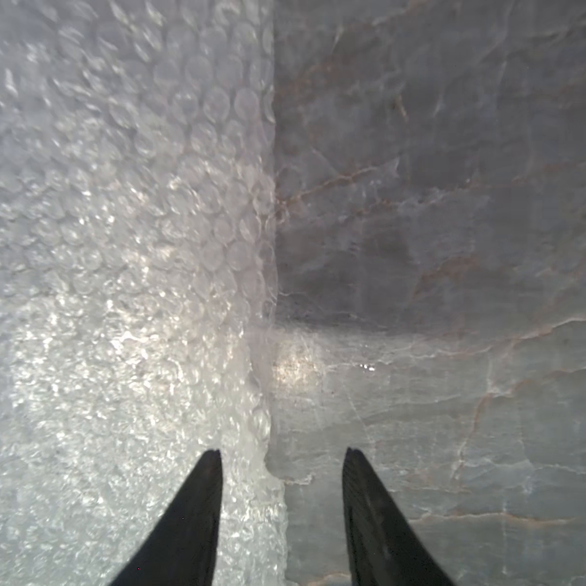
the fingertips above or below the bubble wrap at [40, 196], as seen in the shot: below
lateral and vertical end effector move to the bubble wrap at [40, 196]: left 95 millimetres, then up 59 millimetres
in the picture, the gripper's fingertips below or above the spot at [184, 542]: above
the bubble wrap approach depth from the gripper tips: 67 millimetres
